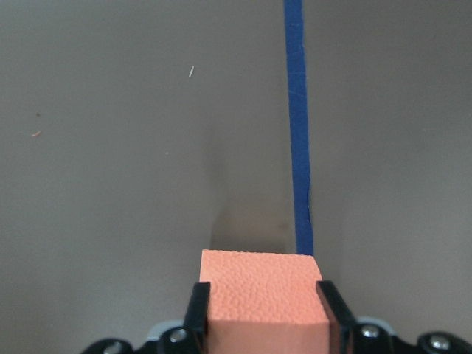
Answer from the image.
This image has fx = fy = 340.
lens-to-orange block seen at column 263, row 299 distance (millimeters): 141
